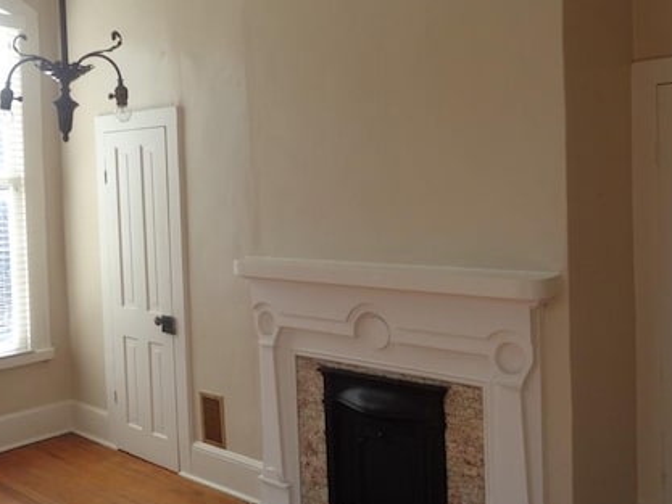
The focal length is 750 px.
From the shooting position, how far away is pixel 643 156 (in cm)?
319

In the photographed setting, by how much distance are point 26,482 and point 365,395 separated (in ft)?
7.09

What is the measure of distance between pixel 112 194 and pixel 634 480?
124 inches

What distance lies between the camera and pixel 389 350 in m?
3.22

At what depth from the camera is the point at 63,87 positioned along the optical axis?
9.39ft

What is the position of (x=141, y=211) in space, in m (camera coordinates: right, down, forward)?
(-1.14, -0.24, 4.31)

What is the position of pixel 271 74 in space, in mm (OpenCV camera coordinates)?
(-310, -854, 3564)

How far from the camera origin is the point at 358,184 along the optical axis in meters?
3.29

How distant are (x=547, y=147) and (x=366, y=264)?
2.92ft

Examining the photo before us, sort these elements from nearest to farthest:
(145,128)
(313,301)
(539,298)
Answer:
(539,298) → (313,301) → (145,128)

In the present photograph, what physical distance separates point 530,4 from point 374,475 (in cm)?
205

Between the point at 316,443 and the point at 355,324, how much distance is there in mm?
675

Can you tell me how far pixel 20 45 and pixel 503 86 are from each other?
10.6 feet

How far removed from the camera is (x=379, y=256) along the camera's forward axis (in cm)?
326

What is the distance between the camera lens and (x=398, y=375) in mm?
3233

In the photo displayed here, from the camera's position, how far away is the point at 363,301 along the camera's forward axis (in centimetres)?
324

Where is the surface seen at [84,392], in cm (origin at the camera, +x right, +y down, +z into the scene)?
(-168, 94, 495)

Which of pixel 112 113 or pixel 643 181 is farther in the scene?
pixel 112 113

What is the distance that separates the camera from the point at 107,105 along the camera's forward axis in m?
4.46

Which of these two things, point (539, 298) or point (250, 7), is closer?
point (539, 298)

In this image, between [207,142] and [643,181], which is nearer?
[643,181]

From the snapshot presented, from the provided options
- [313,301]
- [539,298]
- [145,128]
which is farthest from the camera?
[145,128]

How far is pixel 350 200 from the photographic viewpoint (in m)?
3.33
